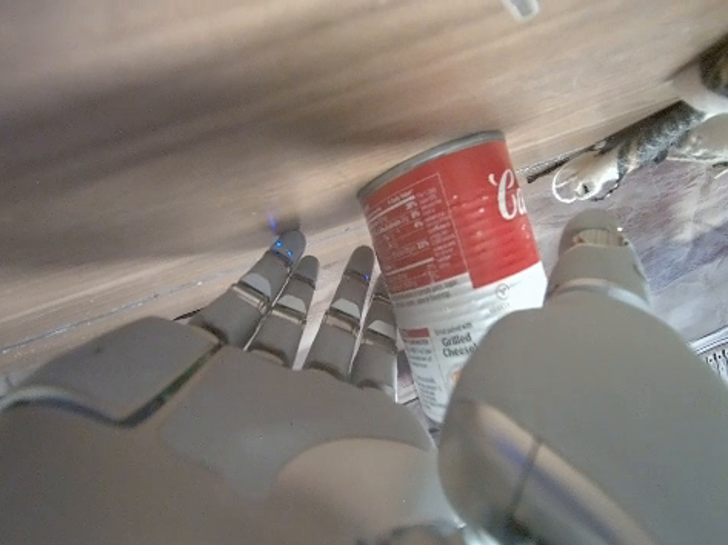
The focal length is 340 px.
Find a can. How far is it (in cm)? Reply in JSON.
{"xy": [445, 202], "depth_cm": 12.4}
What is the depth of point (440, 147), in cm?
12.2
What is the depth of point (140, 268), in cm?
14.6
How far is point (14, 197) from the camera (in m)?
0.064
